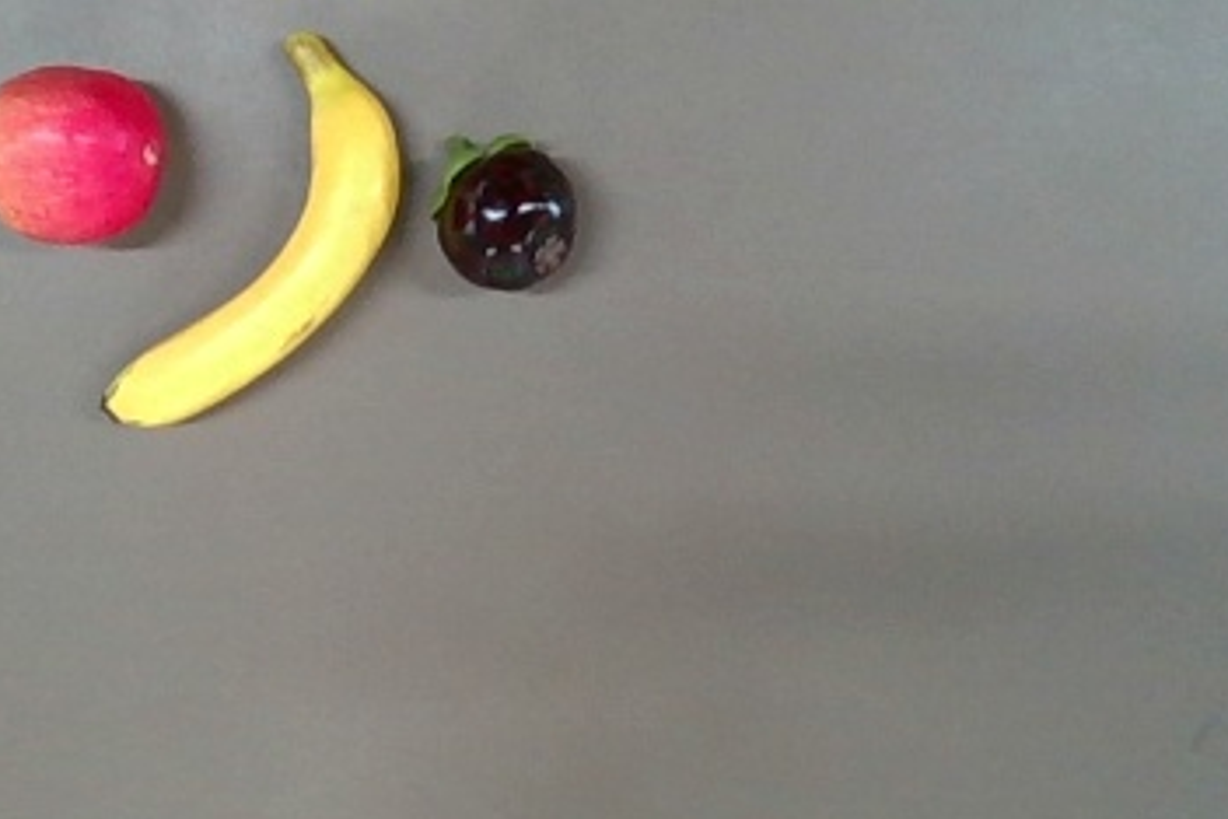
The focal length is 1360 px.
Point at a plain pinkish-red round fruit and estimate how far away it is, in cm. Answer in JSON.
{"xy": [61, 152], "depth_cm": 54.9}
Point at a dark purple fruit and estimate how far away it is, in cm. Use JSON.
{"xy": [502, 211], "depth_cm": 56.1}
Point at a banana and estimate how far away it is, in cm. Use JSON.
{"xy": [208, 362], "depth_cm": 59.4}
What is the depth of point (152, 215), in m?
0.62
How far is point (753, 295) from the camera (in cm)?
61.1
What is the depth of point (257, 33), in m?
0.60
